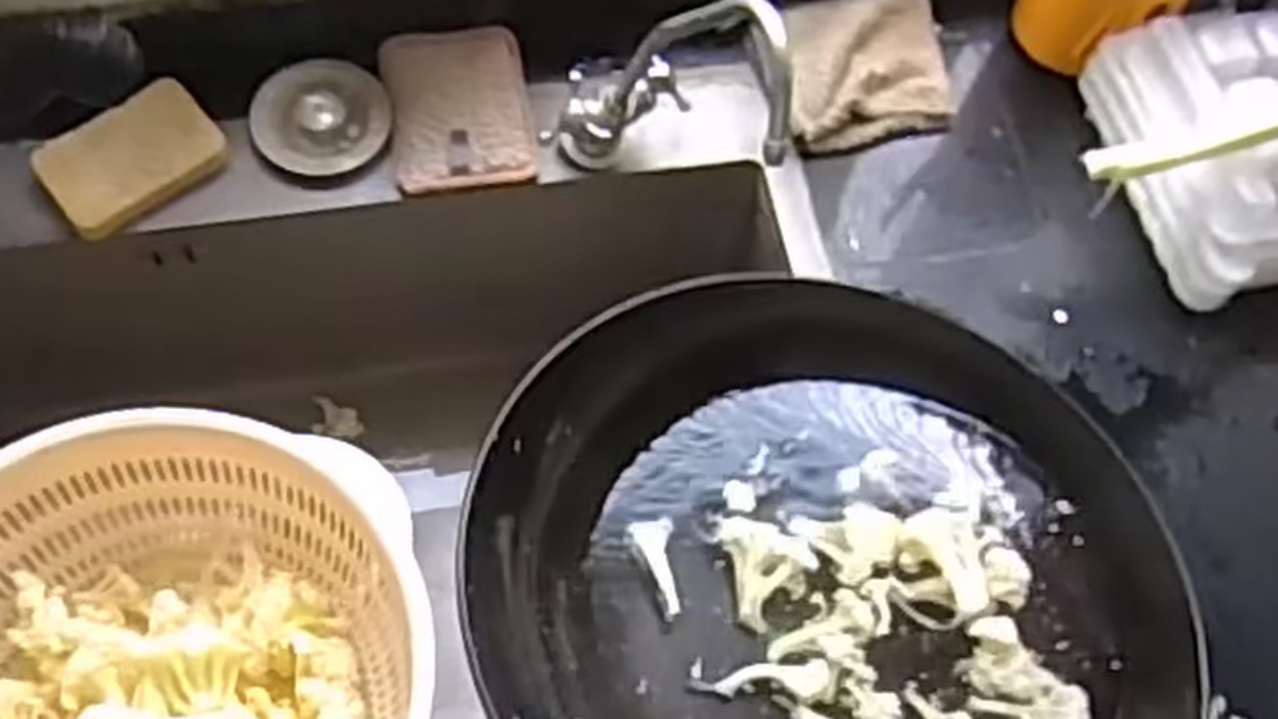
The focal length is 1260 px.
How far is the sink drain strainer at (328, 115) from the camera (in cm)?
79.5
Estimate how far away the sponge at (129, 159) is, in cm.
77.2
